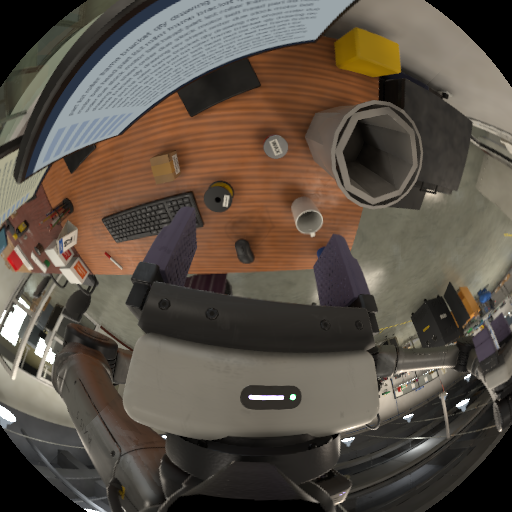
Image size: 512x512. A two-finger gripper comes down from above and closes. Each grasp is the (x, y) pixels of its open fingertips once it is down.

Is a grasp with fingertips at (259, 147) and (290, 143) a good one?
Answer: Yes

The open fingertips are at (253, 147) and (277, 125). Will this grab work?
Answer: No

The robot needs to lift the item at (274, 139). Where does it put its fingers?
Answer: [[261, 153], [288, 138]]

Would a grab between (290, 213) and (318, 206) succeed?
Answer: Yes

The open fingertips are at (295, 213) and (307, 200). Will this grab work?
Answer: No

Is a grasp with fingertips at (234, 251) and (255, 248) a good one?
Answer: Yes

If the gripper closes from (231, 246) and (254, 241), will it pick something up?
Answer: Yes

